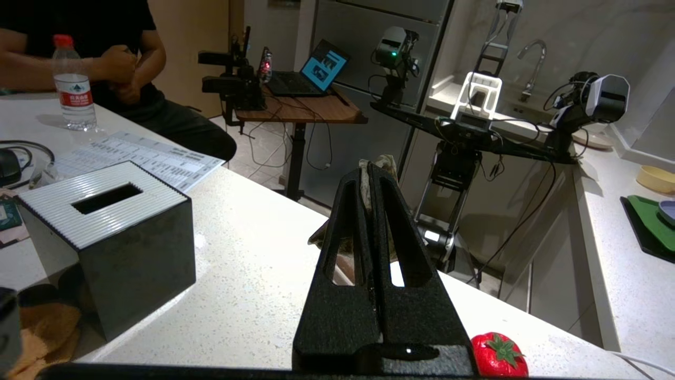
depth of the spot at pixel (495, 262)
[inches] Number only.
65.5
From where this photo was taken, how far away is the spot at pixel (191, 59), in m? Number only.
2.699
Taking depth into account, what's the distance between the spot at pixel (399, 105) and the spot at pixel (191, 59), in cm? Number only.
207.1
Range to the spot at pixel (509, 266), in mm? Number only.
1604
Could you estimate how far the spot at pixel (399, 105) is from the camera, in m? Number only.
1.359
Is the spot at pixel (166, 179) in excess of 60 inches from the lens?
nope
